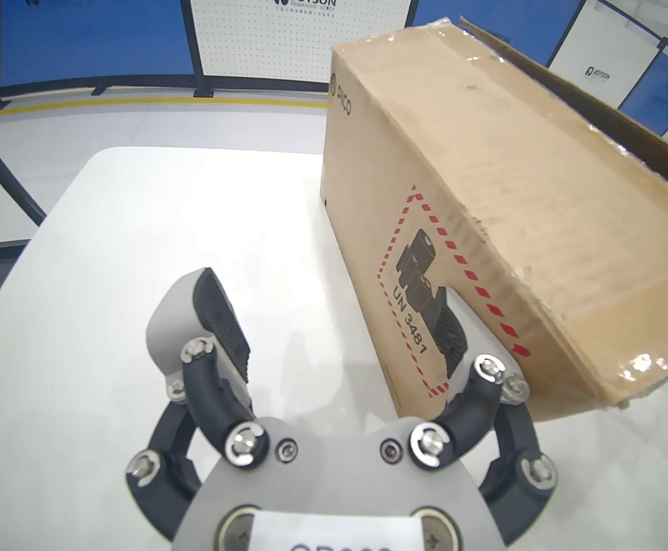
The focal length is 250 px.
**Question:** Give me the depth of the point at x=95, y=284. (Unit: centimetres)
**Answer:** 23.0

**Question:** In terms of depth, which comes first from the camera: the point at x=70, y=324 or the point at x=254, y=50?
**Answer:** point at x=70, y=324

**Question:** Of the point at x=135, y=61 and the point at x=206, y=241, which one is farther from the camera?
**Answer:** point at x=135, y=61

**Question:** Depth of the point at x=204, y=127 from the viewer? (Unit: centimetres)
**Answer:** 153.7

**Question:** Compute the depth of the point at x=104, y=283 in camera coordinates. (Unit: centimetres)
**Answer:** 23.3

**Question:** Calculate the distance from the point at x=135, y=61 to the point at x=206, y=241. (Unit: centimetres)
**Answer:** 222.1

